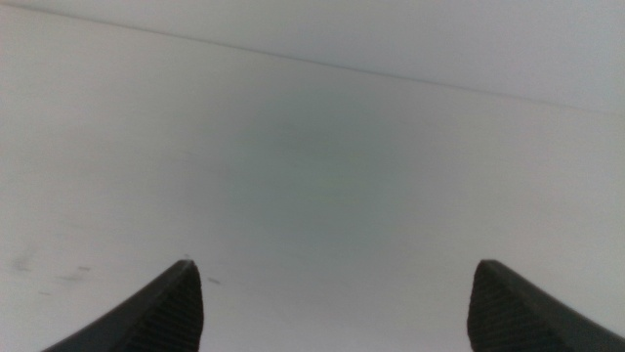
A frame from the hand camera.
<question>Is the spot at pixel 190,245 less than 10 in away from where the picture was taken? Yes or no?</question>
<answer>No.</answer>
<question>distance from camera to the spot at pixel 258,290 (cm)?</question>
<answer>34.0</answer>
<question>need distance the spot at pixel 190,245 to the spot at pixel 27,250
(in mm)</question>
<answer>127</answer>
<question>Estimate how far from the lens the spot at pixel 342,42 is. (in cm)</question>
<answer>56.2</answer>
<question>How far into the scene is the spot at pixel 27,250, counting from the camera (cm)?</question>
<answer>35.4</answer>
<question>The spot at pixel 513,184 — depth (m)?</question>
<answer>0.445</answer>
